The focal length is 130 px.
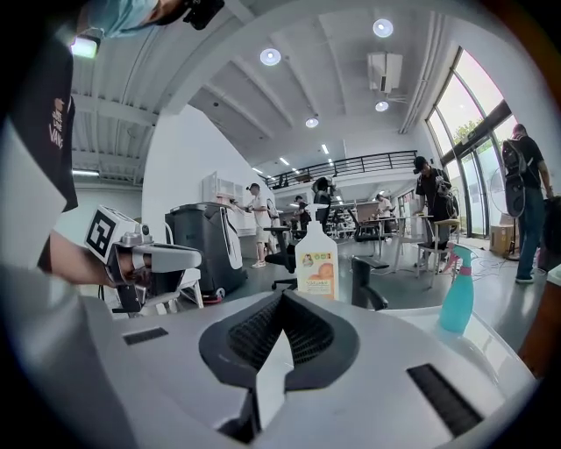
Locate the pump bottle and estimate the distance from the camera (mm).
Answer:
(316, 261), 288 mm

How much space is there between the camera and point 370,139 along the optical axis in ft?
15.876

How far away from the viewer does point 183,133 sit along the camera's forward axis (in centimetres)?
195.3

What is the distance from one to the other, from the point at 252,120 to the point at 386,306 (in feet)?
24.098

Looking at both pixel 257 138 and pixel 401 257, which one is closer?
pixel 401 257

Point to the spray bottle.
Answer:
(456,298)

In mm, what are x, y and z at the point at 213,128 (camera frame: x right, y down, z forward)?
(-1751, -2452, 2667)

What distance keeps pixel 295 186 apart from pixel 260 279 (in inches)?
216.29

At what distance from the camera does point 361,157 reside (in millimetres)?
5102

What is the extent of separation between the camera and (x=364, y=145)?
5.017 m

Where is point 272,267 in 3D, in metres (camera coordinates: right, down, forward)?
(-0.205, 0.796, 2.465)

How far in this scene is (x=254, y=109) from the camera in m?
4.794

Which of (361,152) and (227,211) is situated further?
(361,152)

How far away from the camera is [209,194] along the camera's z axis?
7.970 feet

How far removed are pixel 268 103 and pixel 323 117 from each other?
8.933 feet

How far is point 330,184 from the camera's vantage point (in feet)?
3.658

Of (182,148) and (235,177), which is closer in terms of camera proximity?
(182,148)

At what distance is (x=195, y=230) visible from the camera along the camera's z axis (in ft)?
3.909

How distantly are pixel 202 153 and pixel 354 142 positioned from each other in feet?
20.703
